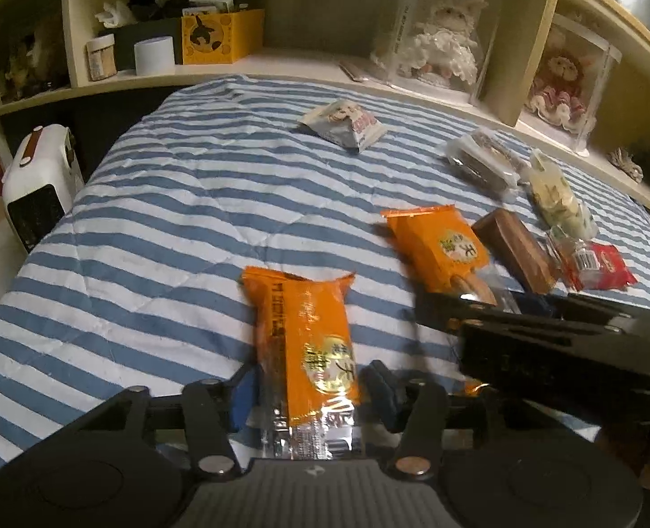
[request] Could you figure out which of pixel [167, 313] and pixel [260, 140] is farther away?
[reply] pixel [260, 140]
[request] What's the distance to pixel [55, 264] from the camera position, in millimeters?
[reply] around 155 mm
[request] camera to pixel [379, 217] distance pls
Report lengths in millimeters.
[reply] around 231 mm
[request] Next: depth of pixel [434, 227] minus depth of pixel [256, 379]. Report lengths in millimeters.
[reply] around 77 mm
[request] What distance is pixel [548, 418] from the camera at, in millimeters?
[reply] around 70 mm
